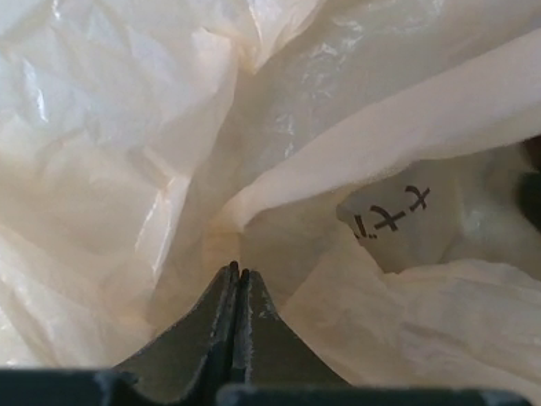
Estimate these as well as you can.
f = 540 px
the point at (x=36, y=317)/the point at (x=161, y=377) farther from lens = The point at (x=36, y=317).
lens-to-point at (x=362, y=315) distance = 5.7 inches.
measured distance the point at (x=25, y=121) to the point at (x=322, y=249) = 3.7 inches.
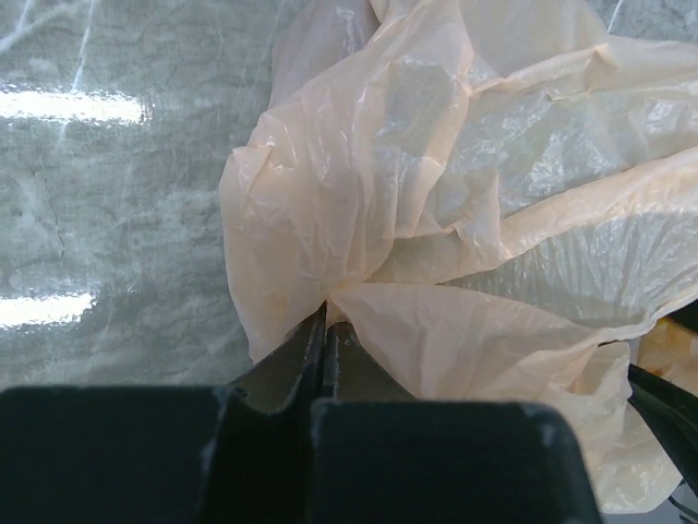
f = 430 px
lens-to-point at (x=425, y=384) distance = 6.9 inches.
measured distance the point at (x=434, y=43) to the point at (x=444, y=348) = 5.5 inches.
